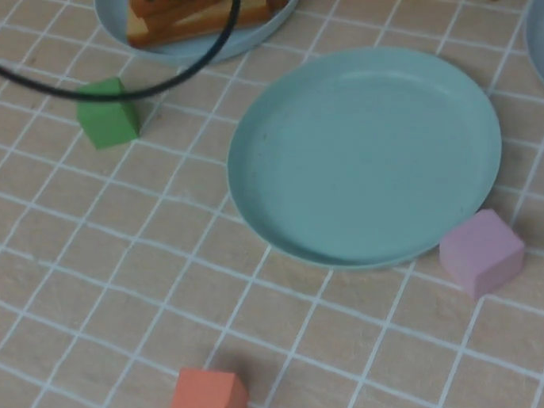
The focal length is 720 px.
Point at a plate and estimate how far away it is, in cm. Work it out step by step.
Location: (363, 151)
Edges: (227, 158), (499, 158)
Apparent span = 499 - 227 = 272 px
Physical span ~ 18.8 cm
Distance = focal length * physical span / apparent span = 720 * 18.8 / 272 = 49.8 cm
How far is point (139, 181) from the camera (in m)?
0.54
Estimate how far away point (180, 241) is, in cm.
51.1
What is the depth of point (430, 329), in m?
0.44
